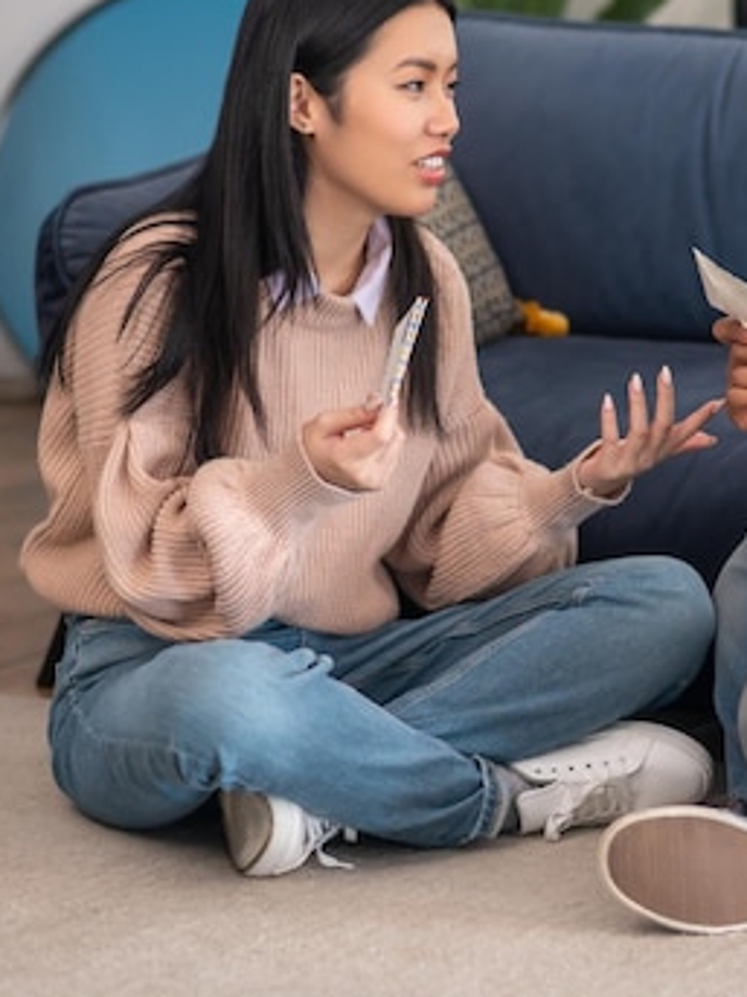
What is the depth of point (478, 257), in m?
3.64
